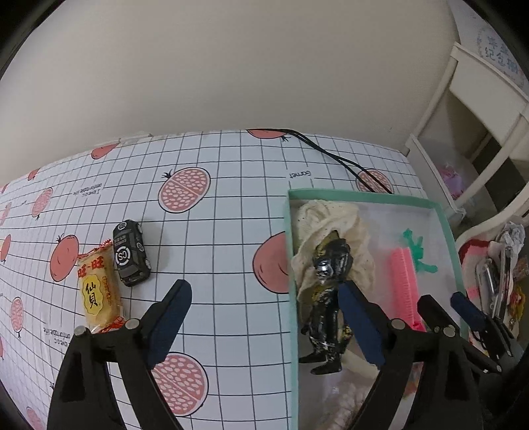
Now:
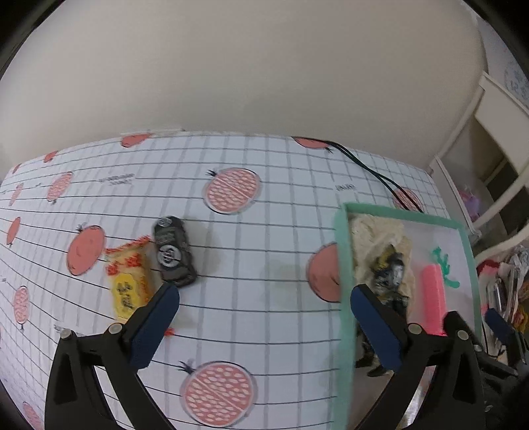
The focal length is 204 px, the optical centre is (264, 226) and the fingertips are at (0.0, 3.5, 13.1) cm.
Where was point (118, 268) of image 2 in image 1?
[86, 271]
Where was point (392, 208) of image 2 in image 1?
[353, 191]
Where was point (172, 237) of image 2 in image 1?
[125, 239]
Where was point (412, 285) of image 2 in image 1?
[371, 273]
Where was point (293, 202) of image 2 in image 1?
[242, 195]
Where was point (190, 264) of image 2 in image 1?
[143, 262]
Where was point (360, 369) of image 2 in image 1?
[305, 365]
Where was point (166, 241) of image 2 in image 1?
[121, 243]
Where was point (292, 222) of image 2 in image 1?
[240, 215]
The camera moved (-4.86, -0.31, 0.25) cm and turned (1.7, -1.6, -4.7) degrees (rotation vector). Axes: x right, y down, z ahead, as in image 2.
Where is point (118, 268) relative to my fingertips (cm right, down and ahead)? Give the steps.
Match in image 1: (86, 271)
Lens distortion: too large to triangulate
Estimated depth ≈ 14.3 cm
Right of the camera ≈ -12.8 cm
Down from the camera ≈ 3.7 cm
From the fingertips = (right, down, depth) − fingertips = (-12.8, 3.7, 14.3) − (0.0, 3.5, 13.1) = (-12.8, 0.2, 1.2) cm
Between the fingers? no
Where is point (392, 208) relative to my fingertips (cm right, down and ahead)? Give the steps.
Match in image 1: (353, 191)
Lens distortion: too large to triangulate
Estimated depth ≈ 20.3 cm
Right of the camera ≈ 14.9 cm
Down from the camera ≈ -2.2 cm
From the fingertips = (right, down, depth) − fingertips = (14.9, -2.2, 20.3) − (0.0, 3.5, 13.1) = (14.9, -5.7, 7.2) cm
Between the fingers? no
